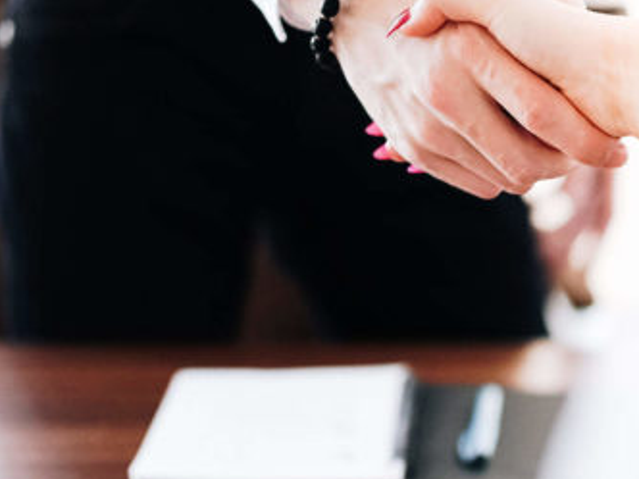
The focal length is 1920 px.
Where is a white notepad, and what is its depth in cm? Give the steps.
Position in the image: (278, 431)
Opposite edges: (139, 447), (403, 422)
Span in pixels = √((403 − 139)² + (447 − 422)²) = 265 px
Actual span ≈ 15.4 cm
Distance = focal length × actual span ÷ span in pixels = 1920 × 15.4 ÷ 265 = 111.6 cm
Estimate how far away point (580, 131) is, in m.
1.03
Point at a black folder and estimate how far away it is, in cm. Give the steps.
Position in the image: (455, 420)
Opposite edges: (407, 445), (549, 435)
Span in pixels = √((549 − 407)² + (445 − 435)²) = 142 px
Actual span ≈ 8.3 cm
Distance = focal length × actual span ÷ span in pixels = 1920 × 8.3 ÷ 142 = 112.2 cm
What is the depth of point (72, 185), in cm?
130.1
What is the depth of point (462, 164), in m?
1.08
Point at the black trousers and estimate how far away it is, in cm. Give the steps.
Position in the image: (214, 168)
Opposite edges: (6, 56), (541, 333)
Span in pixels = √((541 − 6)² + (333 − 56)²) = 602 px
Actual span ≈ 41.4 cm
Distance = focal length × actual span ÷ span in pixels = 1920 × 41.4 ÷ 602 = 132.0 cm
